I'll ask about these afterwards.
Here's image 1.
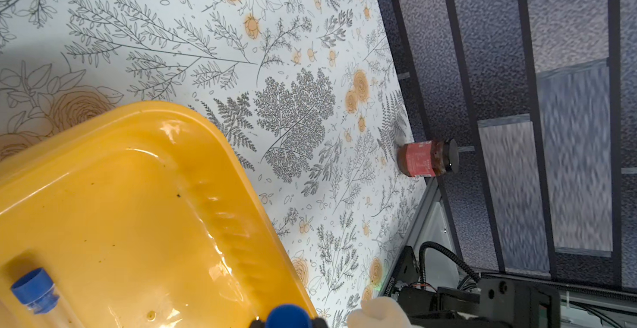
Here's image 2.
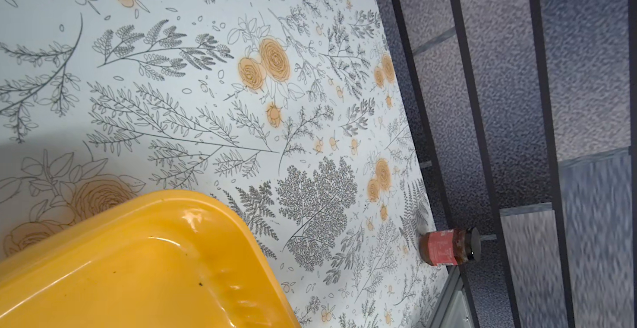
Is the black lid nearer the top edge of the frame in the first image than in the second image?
Yes
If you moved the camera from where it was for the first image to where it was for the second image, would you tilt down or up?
Up
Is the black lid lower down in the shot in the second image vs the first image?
Yes
